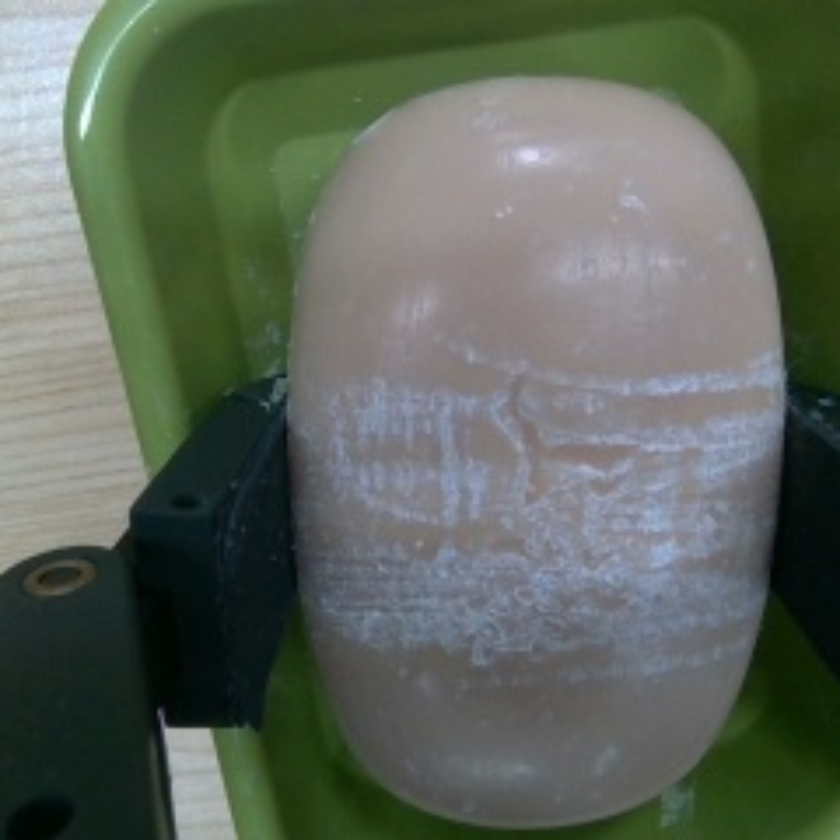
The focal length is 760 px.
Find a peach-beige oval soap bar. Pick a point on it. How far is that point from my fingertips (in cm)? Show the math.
Where the fingertips would meet: at (516, 470), depth ≈ 11.4 cm
Peach-beige oval soap bar: at (537, 362), depth ≈ 6.9 cm
Forward = object depth - fingertip depth = 6.9 - 11.4 = -4.5 cm
Right of the fingertips ≈ -0.2 cm
Down from the fingertips ≈ -1.3 cm
Distance = √(forward² + right² + down²) = √((-4.5)² + (-0.2)² + (-1.3)²) = 4.7 cm
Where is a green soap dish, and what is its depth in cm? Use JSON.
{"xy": [225, 89], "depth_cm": 9.7}
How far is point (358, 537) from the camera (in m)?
0.07
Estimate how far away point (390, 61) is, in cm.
9.0
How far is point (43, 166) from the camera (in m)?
0.12
